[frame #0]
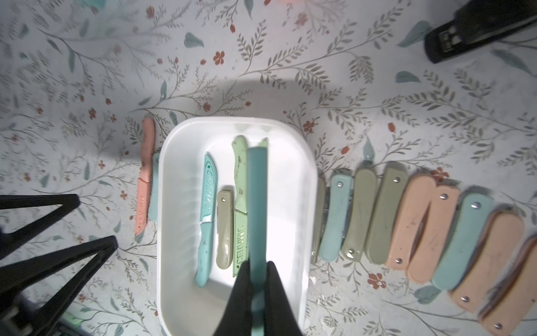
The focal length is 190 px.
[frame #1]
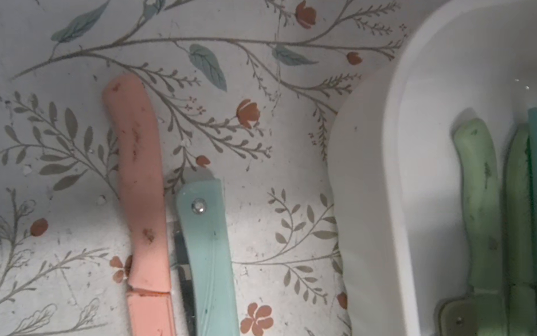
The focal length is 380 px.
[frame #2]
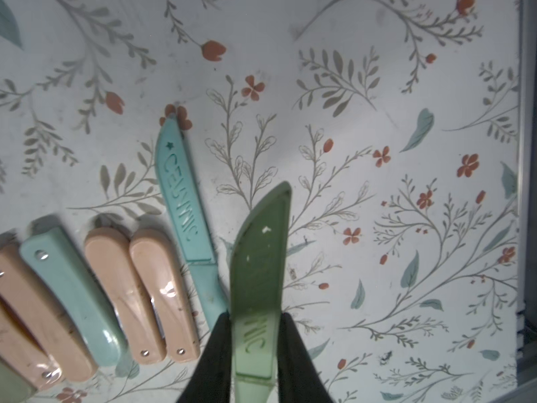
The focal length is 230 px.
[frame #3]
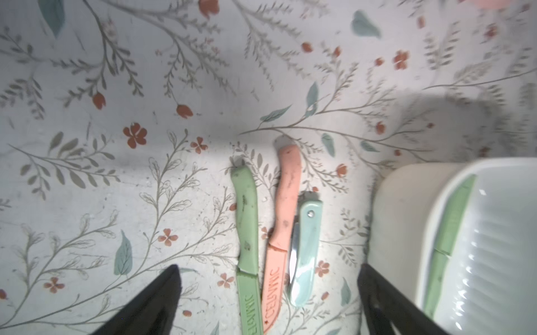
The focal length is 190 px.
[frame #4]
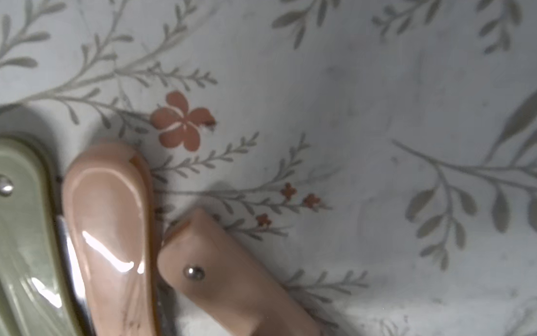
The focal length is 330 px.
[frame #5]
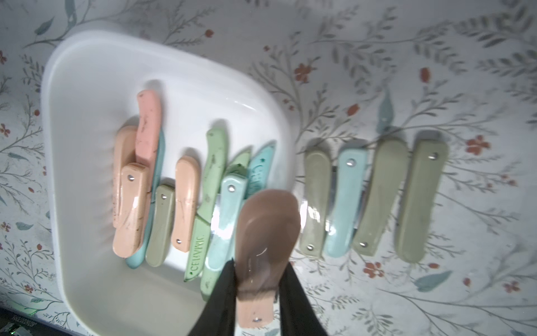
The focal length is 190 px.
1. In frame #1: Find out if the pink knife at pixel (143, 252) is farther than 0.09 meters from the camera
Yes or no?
yes
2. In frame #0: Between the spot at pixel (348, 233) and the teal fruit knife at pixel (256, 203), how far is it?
Straight-line distance, the teal fruit knife at pixel (256, 203) to the spot at pixel (348, 233): 0.172 meters.
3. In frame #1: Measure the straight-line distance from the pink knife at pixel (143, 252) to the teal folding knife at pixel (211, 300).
Measured in 3D, the distance from the pink knife at pixel (143, 252) to the teal folding knife at pixel (211, 300) is 0.036 meters.
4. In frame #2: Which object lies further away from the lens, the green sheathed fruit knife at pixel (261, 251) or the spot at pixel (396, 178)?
Checking the green sheathed fruit knife at pixel (261, 251) against the spot at pixel (396, 178), the farther from the camera turns out to be the spot at pixel (396, 178).
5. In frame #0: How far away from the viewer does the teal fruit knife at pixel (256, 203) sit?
The teal fruit knife at pixel (256, 203) sits 0.083 meters from the camera.
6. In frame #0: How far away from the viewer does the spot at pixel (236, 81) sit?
The range from the camera to the spot at pixel (236, 81) is 0.245 meters.
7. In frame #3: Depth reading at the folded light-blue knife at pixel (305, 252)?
The camera depth at the folded light-blue knife at pixel (305, 252) is 0.169 meters.
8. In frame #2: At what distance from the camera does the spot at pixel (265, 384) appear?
Measured from the camera, the spot at pixel (265, 384) is 0.106 meters away.
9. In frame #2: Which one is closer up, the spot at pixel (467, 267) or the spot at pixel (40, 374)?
From the camera's viewpoint, the closer of the spot at pixel (467, 267) and the spot at pixel (40, 374) is the spot at pixel (40, 374).
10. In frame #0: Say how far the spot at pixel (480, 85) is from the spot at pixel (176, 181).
The actual distance between the spot at pixel (480, 85) and the spot at pixel (176, 181) is close to 0.325 meters.
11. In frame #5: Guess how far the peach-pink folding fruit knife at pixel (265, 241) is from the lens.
The camera sees the peach-pink folding fruit knife at pixel (265, 241) at a depth of 0.072 meters.
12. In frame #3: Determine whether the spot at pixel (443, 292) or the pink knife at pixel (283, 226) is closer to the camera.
Comparing how far the spot at pixel (443, 292) and the pink knife at pixel (283, 226) are from the camera, the nearer is the pink knife at pixel (283, 226).
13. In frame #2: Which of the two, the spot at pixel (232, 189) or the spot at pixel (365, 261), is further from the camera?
Between the spot at pixel (232, 189) and the spot at pixel (365, 261), the object deeper in the scene is the spot at pixel (365, 261).
